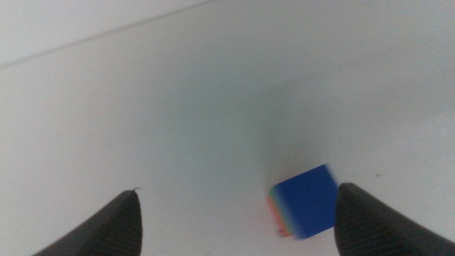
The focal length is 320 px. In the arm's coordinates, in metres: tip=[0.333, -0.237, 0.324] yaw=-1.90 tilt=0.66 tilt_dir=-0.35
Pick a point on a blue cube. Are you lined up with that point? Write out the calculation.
Blue cube: pixel (307, 207)
Where the gripper would land if lowered straight down: (232, 222)
Gap right in the picture ≈ 0.062 m
Gap up in the picture ≈ 0.008 m
Picture right, in the arm's axes = (cos(yaw), sin(yaw)) = (cos(-1.90), sin(-1.90)) = (-0.323, -0.946)
Picture up, in the arm's axes = (-sin(yaw), cos(yaw)) = (0.946, -0.323)
Move = gap right · picture right + gap up · picture up = 0.062 · (-0.323, -0.946) + 0.008 · (0.946, -0.323) = (-0.012, -0.061) m
Target = tip + move = (0.333, -0.237) + (-0.012, -0.061) = (0.321, -0.298) m
Length of the move = √((-0.012)² + (-0.061)²) = 0.062 m
Lined up (within 0.02 m)? 0.062 ≥ 0.02, so no
